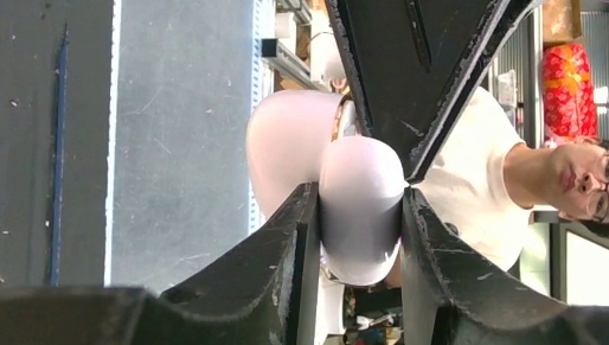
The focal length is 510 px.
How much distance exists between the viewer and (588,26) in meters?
3.860

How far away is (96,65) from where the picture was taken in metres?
0.397

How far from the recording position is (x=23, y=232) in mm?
338

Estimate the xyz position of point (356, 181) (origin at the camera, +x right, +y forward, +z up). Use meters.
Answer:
(0.013, 0.126, -0.002)

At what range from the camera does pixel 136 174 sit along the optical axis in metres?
0.459

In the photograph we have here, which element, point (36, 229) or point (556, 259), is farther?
point (556, 259)

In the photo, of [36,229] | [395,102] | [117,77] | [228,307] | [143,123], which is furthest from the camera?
[143,123]

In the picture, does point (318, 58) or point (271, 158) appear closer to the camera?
point (271, 158)

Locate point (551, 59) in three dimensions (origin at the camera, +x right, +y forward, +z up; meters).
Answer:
(1.877, 3.666, 0.852)

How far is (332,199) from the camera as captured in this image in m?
0.129

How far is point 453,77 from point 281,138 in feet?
0.173

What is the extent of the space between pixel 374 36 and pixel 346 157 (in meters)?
0.047

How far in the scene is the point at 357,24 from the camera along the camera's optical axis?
0.507 ft

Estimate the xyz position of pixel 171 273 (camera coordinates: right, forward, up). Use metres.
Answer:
(-0.130, 0.531, -0.098)

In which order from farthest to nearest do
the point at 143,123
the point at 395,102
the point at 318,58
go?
the point at 318,58, the point at 143,123, the point at 395,102

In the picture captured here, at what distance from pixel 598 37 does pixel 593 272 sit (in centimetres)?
190.4

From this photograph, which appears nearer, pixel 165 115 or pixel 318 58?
pixel 165 115

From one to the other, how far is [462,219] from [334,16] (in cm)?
104.2

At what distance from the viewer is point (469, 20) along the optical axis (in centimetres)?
14.3

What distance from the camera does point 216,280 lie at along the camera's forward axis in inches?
3.32

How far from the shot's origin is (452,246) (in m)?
0.097

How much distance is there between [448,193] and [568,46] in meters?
3.163

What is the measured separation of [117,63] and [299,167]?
0.331 meters
